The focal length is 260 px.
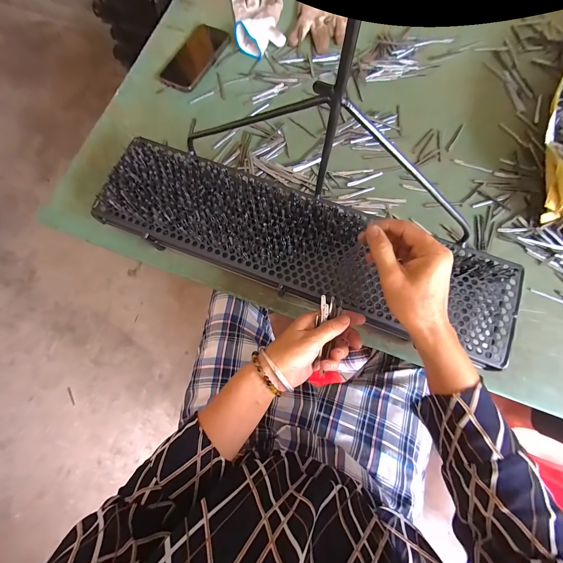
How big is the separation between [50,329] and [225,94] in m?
1.092

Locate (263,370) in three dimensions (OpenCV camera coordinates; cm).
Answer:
(-2.0, 9.7, 28.8)

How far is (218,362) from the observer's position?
0.451m

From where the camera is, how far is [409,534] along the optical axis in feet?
0.908

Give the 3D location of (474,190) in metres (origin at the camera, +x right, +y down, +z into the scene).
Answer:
(0.336, -0.159, 0.459)

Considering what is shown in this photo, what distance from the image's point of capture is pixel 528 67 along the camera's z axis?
0.518 m

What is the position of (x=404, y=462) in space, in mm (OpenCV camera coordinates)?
(183, 270, 393)

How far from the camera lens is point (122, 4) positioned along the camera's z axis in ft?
3.773

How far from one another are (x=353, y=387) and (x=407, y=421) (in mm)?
95

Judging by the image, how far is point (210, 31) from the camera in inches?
21.47

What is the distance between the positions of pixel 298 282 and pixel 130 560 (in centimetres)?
30.4

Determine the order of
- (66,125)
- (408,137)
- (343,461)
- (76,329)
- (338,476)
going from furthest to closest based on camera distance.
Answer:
1. (66,125)
2. (76,329)
3. (408,137)
4. (343,461)
5. (338,476)

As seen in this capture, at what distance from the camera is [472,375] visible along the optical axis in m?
0.245

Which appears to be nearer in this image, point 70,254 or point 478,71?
point 478,71

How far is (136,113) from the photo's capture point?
1.680ft

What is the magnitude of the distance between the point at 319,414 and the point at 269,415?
0.266 feet

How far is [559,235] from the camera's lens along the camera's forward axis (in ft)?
1.404

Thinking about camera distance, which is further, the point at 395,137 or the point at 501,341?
the point at 395,137

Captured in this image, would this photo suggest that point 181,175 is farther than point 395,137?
No

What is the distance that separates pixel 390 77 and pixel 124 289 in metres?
1.116

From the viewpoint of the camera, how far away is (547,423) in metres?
0.710

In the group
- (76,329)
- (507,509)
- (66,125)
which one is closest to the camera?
(507,509)

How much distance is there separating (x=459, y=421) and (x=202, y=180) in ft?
1.370
